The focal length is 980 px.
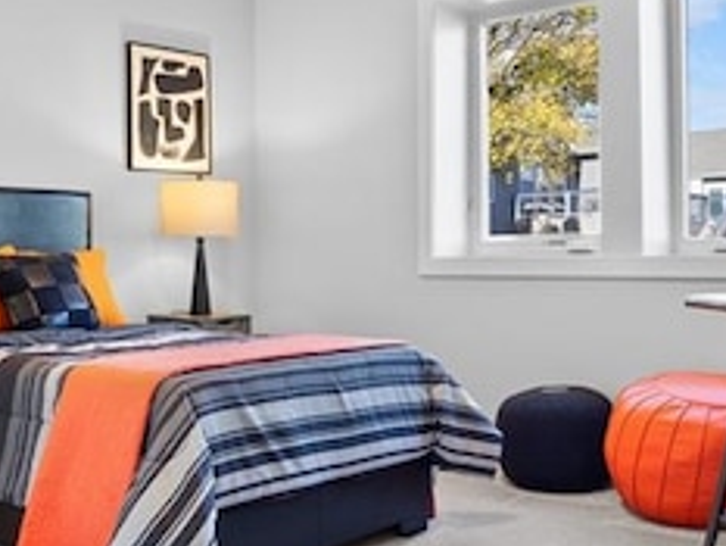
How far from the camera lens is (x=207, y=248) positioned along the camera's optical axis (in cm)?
523

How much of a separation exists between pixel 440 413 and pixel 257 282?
247cm

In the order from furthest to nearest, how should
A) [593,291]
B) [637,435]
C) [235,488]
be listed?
1. [593,291]
2. [637,435]
3. [235,488]

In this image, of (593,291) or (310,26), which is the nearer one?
(593,291)

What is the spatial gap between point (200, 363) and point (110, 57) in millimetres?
2563

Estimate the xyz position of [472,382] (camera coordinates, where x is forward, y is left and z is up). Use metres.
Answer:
(4.45, -0.51, -0.49)

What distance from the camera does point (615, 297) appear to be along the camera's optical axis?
393 cm

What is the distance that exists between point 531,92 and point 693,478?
84.7 inches

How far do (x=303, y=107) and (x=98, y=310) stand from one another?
1642 millimetres

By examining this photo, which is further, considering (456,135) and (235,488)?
(456,135)

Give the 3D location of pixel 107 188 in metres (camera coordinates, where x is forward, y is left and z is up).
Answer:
(4.80, 1.20, 0.41)

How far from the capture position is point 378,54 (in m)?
4.82

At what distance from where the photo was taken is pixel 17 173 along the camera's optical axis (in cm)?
447

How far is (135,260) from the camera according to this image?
16.1 ft

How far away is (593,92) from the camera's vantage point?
14.1 ft

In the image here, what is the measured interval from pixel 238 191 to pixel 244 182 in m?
0.39

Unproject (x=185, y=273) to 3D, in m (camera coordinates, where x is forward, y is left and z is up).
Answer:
(5.13, 0.89, 0.01)

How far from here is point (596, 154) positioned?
14.0 ft

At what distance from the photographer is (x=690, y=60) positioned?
3977mm

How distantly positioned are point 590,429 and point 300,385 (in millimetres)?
1341

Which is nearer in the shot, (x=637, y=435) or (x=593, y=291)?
(x=637, y=435)

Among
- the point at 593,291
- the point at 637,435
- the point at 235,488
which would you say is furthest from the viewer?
the point at 593,291

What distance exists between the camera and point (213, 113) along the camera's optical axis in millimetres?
5244
